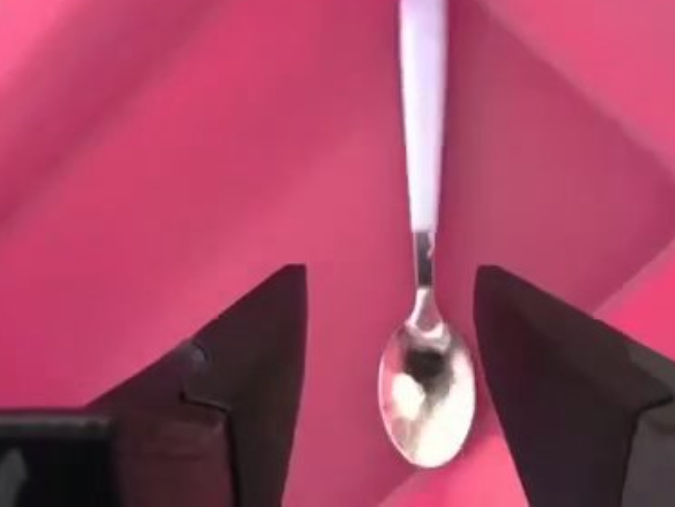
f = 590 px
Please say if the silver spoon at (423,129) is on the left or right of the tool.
Right.

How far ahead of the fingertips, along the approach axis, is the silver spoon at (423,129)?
85 mm.

